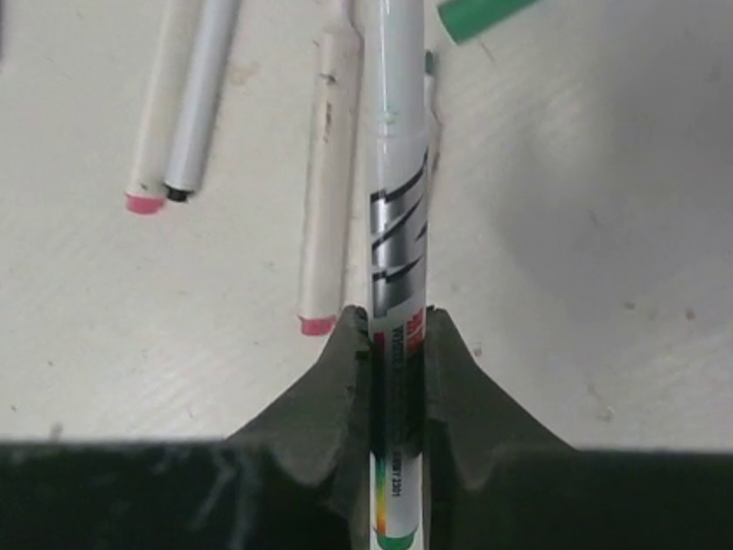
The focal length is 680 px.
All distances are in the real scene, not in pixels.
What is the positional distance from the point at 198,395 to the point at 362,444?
0.595 ft

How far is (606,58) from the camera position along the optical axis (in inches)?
7.03

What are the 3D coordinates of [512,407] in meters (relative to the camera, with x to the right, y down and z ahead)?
(0.020, 0.018, 0.091)

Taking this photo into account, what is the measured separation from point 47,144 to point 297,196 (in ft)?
0.319

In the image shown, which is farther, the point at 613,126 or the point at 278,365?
the point at 278,365

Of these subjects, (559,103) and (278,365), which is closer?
(559,103)

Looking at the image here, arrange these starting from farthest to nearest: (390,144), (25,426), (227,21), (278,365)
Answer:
(25,426) > (278,365) > (227,21) > (390,144)

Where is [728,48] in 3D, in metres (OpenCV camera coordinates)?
(0.095, -0.059, 0.168)

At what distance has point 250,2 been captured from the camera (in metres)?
0.208

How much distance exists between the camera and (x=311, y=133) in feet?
0.669

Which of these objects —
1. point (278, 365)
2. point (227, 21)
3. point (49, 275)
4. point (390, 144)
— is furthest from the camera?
point (49, 275)

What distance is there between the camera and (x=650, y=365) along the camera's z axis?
7.63 inches

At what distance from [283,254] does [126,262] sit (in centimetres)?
6.2

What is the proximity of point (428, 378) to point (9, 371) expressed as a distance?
0.229m

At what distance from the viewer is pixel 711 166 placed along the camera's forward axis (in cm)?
17.6

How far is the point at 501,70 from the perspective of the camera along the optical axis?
0.618 ft

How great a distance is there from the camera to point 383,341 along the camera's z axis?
115mm

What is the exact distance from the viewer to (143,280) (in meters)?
0.244

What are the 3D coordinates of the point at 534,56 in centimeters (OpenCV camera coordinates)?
(4.7, -6.1, 18.5)

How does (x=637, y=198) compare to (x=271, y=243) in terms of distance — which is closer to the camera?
(x=637, y=198)

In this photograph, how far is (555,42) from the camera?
0.597ft

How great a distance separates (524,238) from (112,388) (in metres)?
0.163

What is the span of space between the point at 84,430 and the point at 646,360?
0.207 meters
